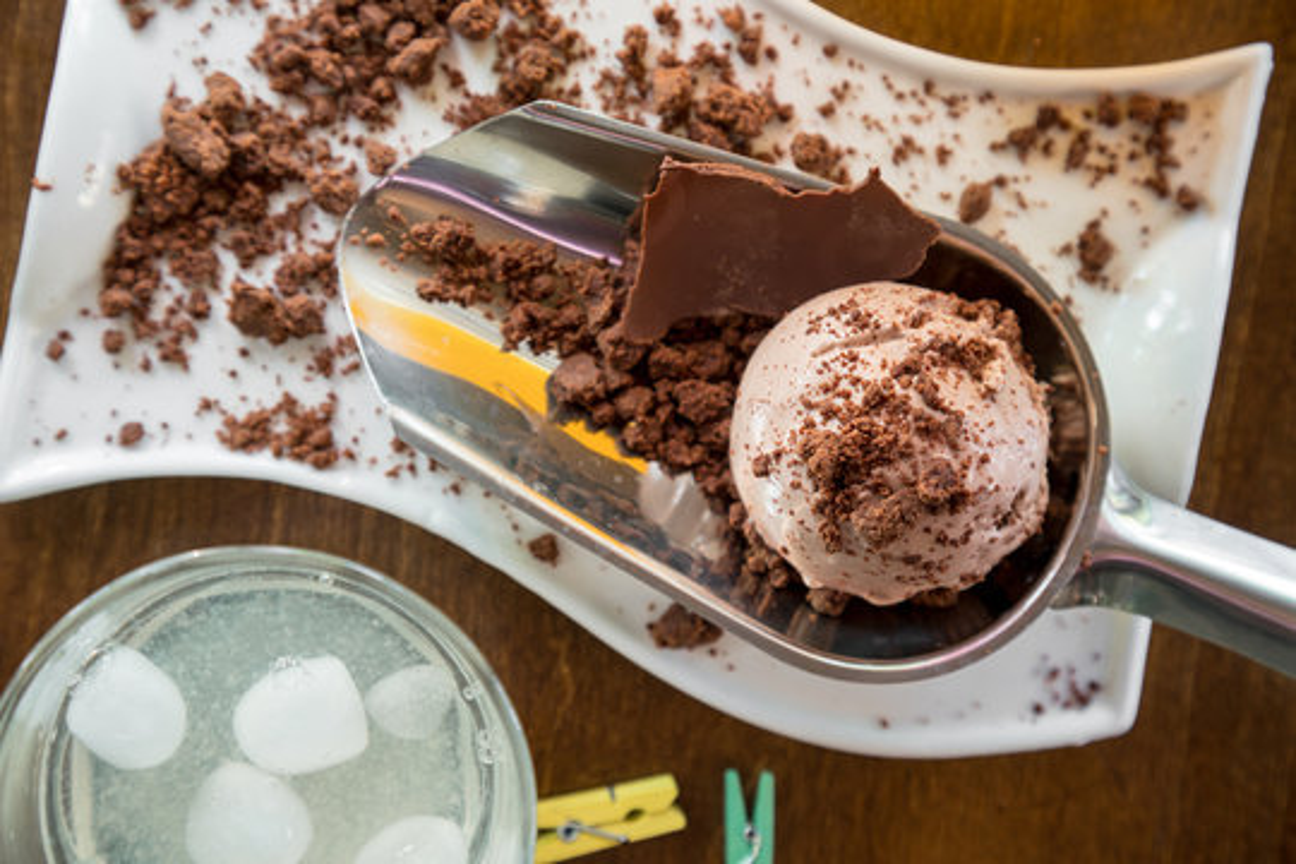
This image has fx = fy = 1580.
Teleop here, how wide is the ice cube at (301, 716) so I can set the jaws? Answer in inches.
0.9 inches
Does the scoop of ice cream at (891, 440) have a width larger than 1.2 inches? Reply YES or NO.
YES
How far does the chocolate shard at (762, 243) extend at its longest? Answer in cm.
5.4 centimetres
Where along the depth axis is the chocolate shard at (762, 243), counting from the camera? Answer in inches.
11.5 inches
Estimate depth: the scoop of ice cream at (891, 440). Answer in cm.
26.5 centimetres
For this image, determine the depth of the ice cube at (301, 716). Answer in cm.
28.7 centimetres
